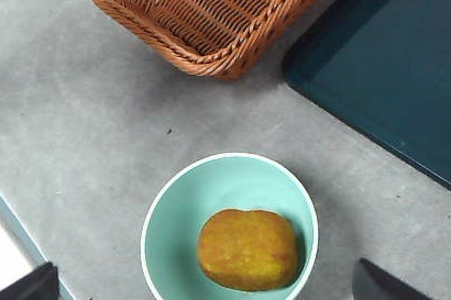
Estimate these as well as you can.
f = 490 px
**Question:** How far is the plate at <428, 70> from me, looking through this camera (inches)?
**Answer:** 15.2 inches

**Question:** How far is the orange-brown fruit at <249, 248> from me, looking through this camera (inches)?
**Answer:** 12.8 inches

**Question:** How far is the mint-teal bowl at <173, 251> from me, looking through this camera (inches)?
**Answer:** 14.3 inches

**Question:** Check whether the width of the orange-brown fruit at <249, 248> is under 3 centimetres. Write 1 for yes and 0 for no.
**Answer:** 0

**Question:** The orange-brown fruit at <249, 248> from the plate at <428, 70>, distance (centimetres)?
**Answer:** 20.2 centimetres

